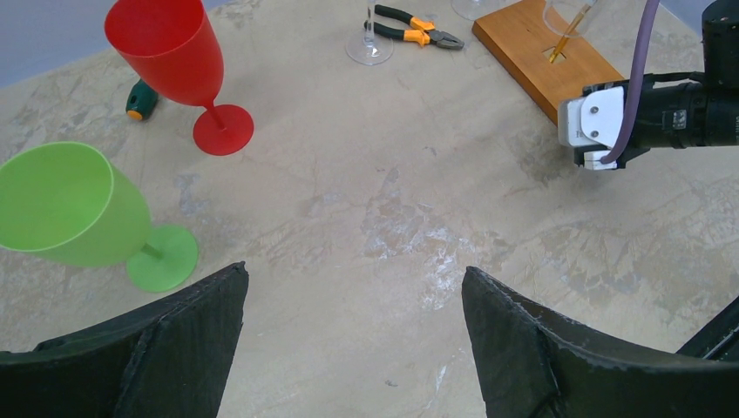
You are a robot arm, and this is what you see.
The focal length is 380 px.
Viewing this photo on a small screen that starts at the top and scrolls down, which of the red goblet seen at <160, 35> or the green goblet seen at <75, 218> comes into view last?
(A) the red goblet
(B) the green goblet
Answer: B
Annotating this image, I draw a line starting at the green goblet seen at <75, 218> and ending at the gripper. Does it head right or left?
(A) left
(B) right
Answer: B
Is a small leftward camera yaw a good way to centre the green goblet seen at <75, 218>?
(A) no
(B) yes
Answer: B
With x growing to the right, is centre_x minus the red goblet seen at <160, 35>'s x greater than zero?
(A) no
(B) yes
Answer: B
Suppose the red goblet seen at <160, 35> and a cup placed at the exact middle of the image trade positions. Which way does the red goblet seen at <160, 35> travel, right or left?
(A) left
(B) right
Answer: B
